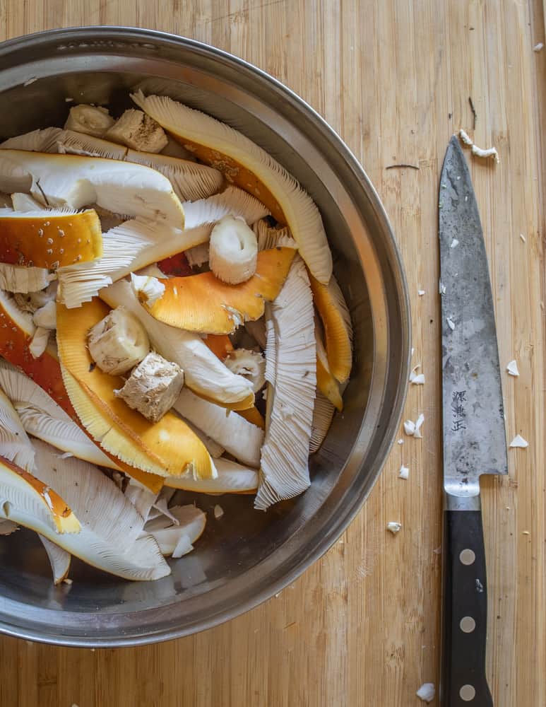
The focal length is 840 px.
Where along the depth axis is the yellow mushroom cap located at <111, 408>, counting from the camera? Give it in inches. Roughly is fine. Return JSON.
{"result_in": 13}

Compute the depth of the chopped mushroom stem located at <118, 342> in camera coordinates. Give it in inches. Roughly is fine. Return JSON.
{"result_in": 13}

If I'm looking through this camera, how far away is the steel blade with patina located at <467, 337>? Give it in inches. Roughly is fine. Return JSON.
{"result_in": 15}

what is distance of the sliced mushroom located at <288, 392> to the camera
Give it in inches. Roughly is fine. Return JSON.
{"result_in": 14}

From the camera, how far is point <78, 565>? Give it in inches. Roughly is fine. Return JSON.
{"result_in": 15}

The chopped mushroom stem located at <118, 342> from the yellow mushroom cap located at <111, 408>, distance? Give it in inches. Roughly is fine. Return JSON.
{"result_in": 1}

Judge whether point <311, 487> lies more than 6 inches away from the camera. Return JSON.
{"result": true}

